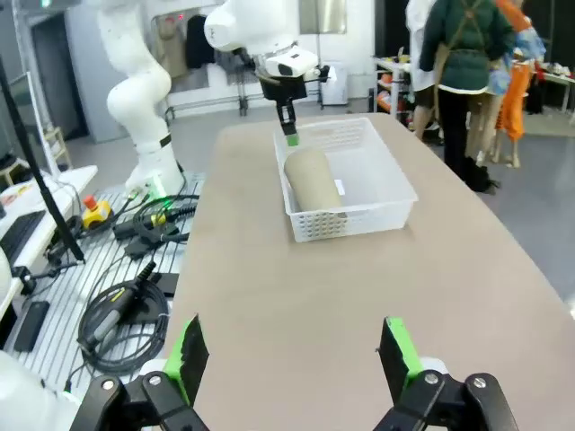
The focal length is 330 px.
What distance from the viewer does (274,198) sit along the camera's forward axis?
663 mm

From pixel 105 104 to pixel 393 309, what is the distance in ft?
13.800

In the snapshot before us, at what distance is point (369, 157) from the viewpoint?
2.295 ft

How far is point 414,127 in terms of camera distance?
2.381 meters

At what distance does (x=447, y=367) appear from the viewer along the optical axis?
33.5 cm

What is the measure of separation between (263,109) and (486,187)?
2.771 m

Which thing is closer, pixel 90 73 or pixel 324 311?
pixel 324 311

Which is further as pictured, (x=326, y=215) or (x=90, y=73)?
(x=90, y=73)

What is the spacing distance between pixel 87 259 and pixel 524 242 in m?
2.217

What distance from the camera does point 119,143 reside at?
11.617 ft

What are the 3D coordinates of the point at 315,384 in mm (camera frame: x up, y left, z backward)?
(-179, -31, -342)

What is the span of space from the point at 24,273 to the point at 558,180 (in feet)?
11.693

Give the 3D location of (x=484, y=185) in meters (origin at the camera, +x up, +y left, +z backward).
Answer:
(0.312, -1.465, -2.124)

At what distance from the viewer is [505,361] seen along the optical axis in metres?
0.323

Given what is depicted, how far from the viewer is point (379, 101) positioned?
3.135 meters

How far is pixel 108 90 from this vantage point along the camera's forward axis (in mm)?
3332

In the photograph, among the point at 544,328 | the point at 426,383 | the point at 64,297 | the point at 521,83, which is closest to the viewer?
the point at 426,383

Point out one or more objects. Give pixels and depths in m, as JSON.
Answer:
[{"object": "basket", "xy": [377, 211], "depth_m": 0.501}]
